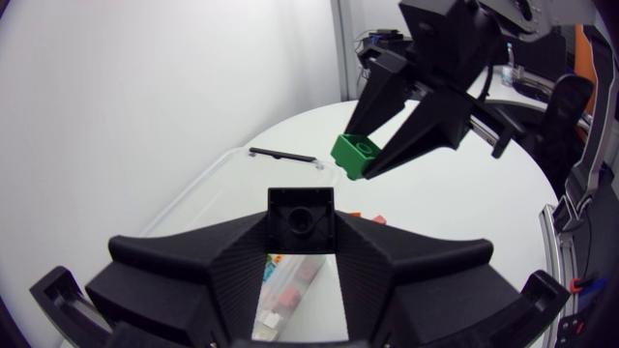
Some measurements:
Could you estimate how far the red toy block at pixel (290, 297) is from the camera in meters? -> about 0.236 metres
